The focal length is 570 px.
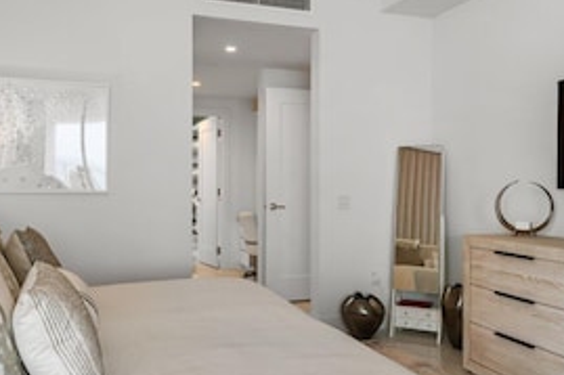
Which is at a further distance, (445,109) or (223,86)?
(223,86)

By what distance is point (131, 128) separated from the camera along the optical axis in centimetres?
381

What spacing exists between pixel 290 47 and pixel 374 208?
5.52 feet

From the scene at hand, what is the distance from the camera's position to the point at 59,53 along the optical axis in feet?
12.0

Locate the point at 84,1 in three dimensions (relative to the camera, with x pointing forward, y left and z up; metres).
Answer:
(3.72, 1.27, 1.20)

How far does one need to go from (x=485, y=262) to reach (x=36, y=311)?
8.76ft

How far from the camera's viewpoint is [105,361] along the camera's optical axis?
162cm

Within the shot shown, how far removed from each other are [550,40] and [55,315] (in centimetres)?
332

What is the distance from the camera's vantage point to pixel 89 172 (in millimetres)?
3717

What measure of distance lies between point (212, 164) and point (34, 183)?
455 centimetres

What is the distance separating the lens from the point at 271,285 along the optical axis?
5795 mm

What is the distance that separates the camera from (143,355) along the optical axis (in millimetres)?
1643

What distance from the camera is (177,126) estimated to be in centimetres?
391

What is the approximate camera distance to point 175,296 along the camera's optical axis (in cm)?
248

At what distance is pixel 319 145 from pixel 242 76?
232 cm

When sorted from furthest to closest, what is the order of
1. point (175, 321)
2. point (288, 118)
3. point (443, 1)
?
point (288, 118) → point (443, 1) → point (175, 321)

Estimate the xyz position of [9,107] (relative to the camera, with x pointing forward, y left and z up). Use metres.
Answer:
(3.55, 1.69, 0.49)

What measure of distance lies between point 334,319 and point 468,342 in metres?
1.27

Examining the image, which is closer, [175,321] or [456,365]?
[175,321]

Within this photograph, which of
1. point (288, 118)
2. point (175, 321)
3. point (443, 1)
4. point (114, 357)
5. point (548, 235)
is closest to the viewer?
point (114, 357)

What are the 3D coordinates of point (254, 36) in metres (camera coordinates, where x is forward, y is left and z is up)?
(4.77, 0.23, 1.25)

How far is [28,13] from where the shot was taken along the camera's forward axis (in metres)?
3.60

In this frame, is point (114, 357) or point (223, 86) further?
point (223, 86)
